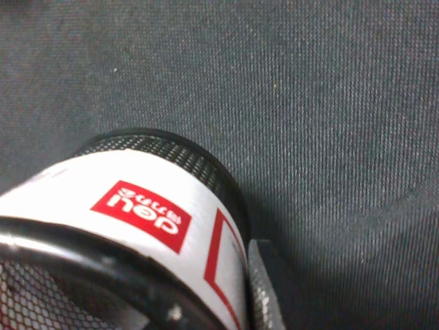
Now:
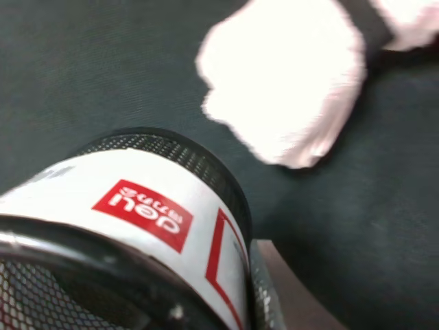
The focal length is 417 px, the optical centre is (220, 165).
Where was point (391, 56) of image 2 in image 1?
out of view
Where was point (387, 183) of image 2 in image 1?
out of view
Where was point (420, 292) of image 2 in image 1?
out of view
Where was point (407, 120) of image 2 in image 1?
out of view
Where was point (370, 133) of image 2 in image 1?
out of view
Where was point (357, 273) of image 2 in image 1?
out of view
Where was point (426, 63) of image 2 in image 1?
out of view
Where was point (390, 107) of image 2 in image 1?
out of view
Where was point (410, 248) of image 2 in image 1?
out of view
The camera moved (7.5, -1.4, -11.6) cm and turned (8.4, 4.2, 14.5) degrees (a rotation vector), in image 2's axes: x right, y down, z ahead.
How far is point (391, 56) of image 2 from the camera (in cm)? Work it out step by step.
In image 1: out of view, so can't triangulate
Depth ~ 29.6 cm
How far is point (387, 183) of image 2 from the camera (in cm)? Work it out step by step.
In image 1: out of view, so can't triangulate
Depth ~ 30.8 cm
